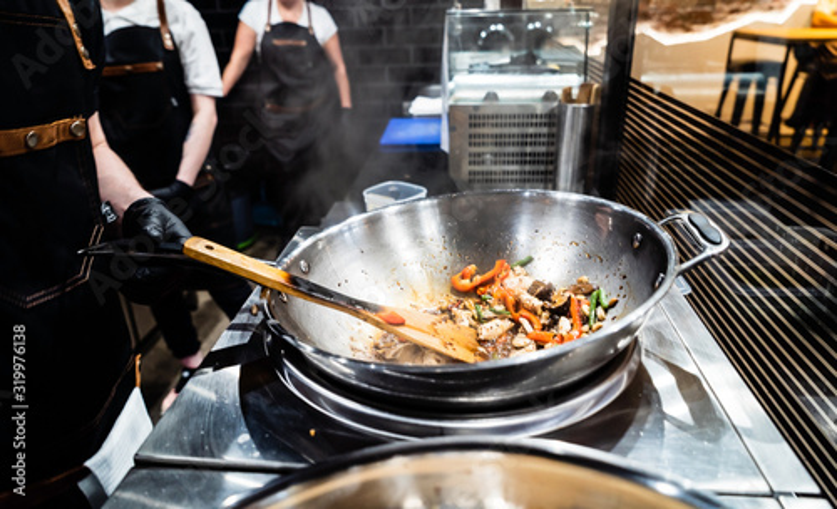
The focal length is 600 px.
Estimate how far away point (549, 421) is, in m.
0.466
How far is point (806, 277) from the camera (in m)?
0.558
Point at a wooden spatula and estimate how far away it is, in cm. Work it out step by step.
Pixel: (354, 307)
Opposite edges: (186, 246), (474, 347)
Size in the image = sqrt((474 - 186)^2 + (347 - 246)^2) = 305 px
Real size ≈ 27.9 cm
Depth = focal length * real size / size in the image = 600 * 27.9 / 305 = 54.9 cm
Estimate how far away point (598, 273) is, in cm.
65.6
